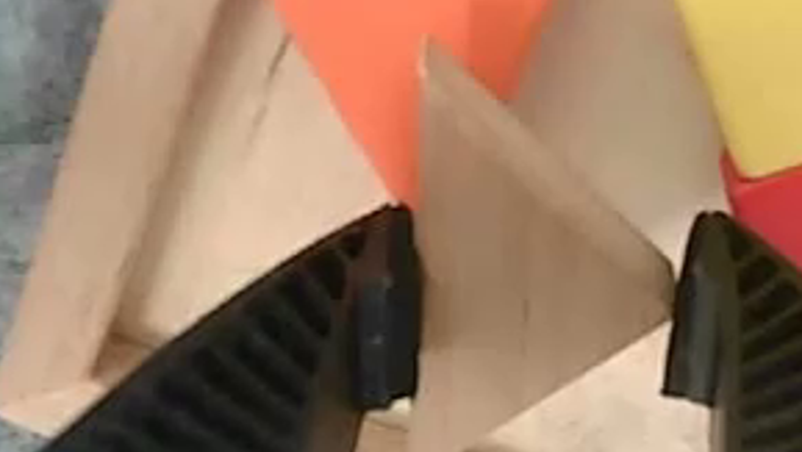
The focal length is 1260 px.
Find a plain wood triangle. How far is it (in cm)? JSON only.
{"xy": [542, 278], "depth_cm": 11.4}
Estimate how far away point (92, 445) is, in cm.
9.2
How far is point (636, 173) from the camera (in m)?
0.136
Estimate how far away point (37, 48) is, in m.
0.133
